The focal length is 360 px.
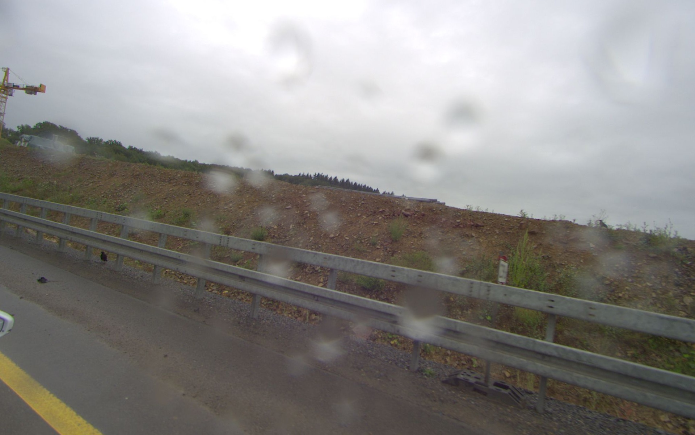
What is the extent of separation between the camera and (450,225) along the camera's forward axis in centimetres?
1216

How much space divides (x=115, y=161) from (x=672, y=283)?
32.1 meters

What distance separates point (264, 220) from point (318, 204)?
231cm

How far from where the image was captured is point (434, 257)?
36.0ft

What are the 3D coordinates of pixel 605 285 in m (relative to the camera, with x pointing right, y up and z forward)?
(6.27, -1.37, 8.76)

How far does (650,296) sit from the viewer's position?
27.0ft

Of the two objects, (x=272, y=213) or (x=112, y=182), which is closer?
(x=272, y=213)

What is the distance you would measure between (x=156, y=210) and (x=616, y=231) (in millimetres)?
17590

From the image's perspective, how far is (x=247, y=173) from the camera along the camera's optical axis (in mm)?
21558

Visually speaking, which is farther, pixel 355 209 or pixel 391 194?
pixel 391 194

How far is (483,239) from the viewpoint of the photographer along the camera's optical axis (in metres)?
11.3

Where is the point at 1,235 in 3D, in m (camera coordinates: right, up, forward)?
(-9.90, -0.21, 10.17)

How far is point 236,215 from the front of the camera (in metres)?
15.5

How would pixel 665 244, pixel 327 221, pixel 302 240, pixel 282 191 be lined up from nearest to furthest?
pixel 665 244, pixel 302 240, pixel 327 221, pixel 282 191

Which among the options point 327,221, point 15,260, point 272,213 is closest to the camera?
point 15,260

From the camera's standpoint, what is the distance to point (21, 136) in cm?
4487

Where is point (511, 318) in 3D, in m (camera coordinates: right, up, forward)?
(3.77, -2.04, 8.29)

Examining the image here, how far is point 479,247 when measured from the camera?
1101 cm

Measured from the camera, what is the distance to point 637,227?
1051cm

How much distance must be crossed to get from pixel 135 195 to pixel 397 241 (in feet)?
50.7

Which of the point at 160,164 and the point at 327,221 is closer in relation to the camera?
the point at 327,221

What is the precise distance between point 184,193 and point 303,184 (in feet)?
22.4

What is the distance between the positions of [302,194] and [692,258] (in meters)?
13.2
